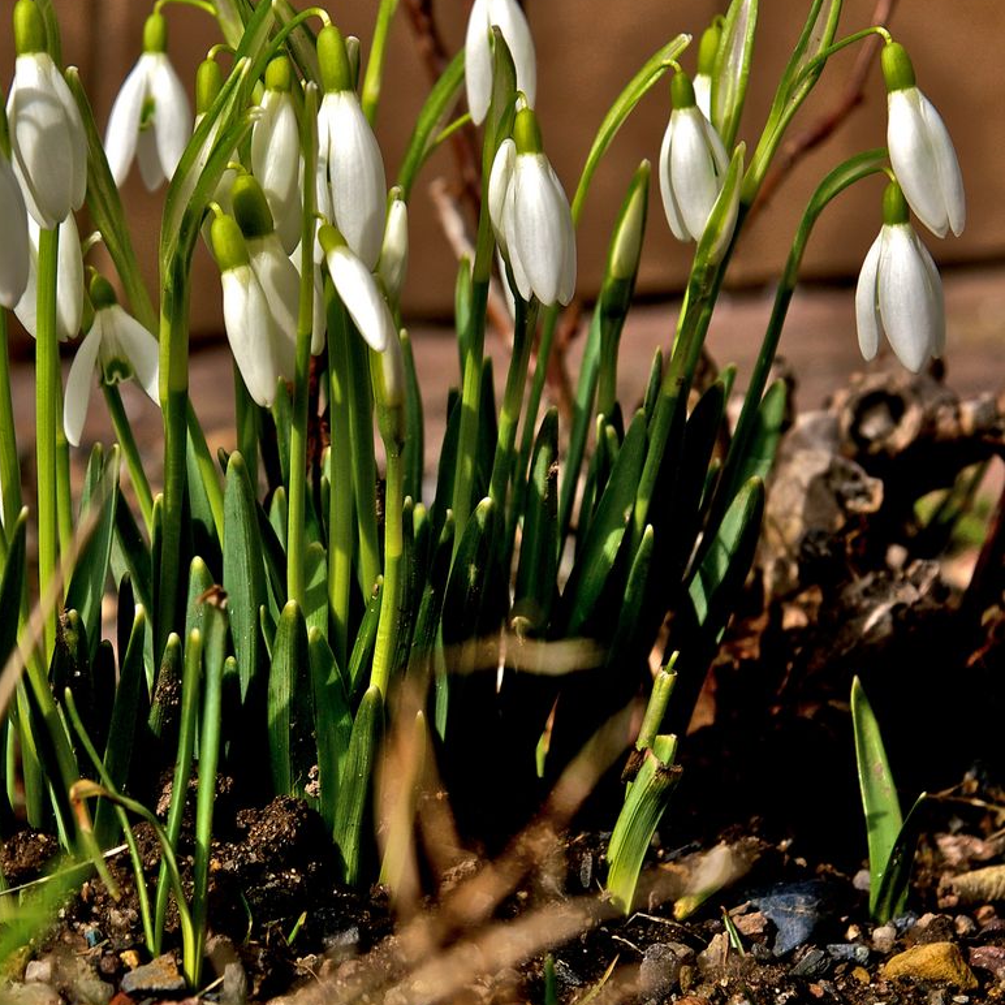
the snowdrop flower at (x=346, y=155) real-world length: 3.1 centimetres
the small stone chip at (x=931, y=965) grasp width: 0.6 centimetres
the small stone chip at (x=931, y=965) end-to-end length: 1.2 centimetres
